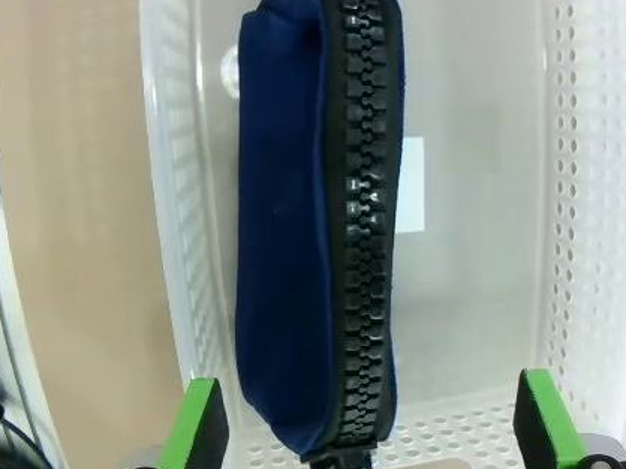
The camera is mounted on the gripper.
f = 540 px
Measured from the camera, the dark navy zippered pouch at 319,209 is 18.9 cm away.
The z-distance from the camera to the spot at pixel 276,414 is 23.6 cm.
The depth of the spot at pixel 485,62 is 27.1 cm.
